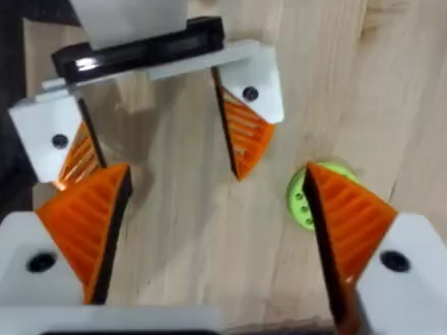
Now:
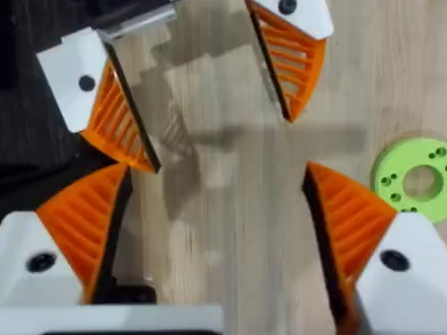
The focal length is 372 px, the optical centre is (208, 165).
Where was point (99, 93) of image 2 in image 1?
[70, 150]
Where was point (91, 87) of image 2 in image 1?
[64, 145]
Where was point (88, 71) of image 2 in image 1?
[63, 131]
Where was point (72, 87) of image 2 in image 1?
[45, 145]
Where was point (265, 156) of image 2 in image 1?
[202, 164]
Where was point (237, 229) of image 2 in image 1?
[170, 223]
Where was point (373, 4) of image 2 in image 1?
[312, 45]
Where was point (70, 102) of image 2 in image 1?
[42, 157]
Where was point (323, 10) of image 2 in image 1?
[278, 103]
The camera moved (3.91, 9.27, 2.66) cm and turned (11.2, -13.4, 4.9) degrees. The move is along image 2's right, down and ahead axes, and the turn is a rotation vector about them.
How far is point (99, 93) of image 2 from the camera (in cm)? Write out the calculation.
Match in image 1: (70, 150)
Lens distortion: small
Corrected for the turn = (70, 150) rotated by (-11.2, 13.4, -4.9) degrees = (164, 230)
Disparity in y = 230 − 93 = 137 px
Pixels from centre = 230 − 165 = 65 px
Depth = (focal length × move down − pixels from centre × move ahead) ÷ disparity = (372 × 9.27 − 65 × 2.66) ÷ 137 = (3448.44 − 172.9) ÷ 137 = 3275.54 ÷ 137 = 23.9 cm
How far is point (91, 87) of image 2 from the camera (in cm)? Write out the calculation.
Match in image 1: (64, 145)
Lens distortion: small
Corrected for the turn = (64, 145) rotated by (-11.2, 13.4, -4.9) degrees = (158, 226)
Disparity in y = 226 − 87 = 139 px
Pixels from centre = 226 − 165 = 61 px
Depth = (focal length × move down − pixels from centre × move ahead) ÷ disparity = (372 × 9.27 − 61 × 2.66) ÷ 139 = (3448.44 − 162.26) ÷ 139 = 3286.18 ÷ 139 = 23.6 cm
